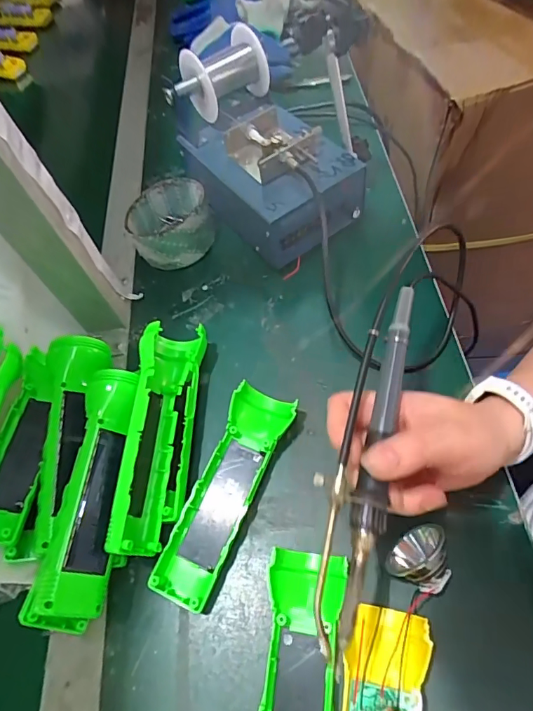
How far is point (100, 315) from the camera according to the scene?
1.390 feet

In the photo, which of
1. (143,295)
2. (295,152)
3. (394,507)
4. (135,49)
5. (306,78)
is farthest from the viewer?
(135,49)

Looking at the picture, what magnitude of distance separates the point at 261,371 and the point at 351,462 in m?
0.158

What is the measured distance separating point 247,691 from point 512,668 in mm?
165

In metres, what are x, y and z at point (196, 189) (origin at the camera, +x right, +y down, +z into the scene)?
(-0.073, -0.175, 0.475)

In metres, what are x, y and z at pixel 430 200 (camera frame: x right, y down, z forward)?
(0.224, -0.212, 0.617)

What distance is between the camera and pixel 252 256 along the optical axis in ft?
1.522

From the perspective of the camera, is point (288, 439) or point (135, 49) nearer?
point (288, 439)

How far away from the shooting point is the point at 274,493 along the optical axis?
34.7 centimetres

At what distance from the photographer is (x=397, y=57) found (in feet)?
1.873

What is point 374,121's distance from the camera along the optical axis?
1.842 ft

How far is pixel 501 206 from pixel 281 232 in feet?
1.386

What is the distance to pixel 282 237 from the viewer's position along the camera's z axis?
42.2cm

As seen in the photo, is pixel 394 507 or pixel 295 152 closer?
pixel 394 507

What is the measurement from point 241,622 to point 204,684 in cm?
4.2

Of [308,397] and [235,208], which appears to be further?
[235,208]

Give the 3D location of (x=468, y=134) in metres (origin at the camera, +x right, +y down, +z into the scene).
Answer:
(0.235, -0.257, 0.526)

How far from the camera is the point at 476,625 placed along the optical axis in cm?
29.0

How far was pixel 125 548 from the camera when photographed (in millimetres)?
287

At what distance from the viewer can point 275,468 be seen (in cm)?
35.6

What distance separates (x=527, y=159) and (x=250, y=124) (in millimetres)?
385

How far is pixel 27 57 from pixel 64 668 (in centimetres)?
96.0

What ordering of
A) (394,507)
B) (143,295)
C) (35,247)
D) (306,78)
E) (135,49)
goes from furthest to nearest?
1. (135,49)
2. (306,78)
3. (143,295)
4. (35,247)
5. (394,507)
